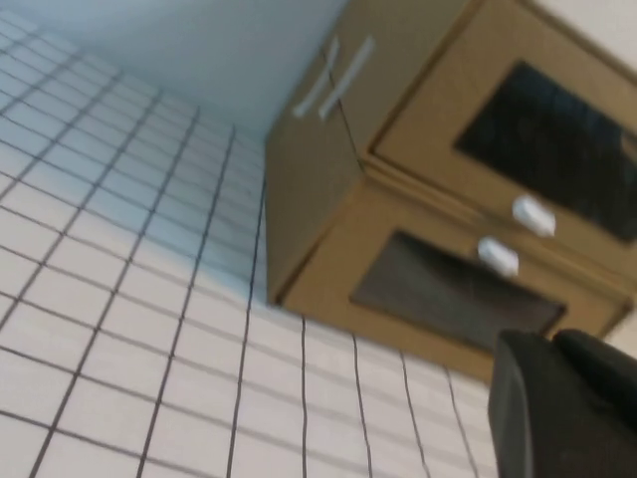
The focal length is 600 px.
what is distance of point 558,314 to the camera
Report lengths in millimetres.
490 mm
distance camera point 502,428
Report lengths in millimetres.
110 mm
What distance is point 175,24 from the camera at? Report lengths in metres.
0.625 m
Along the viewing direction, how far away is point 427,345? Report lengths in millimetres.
487 mm
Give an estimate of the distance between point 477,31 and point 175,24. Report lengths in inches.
14.6 in
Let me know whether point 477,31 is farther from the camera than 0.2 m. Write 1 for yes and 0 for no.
1
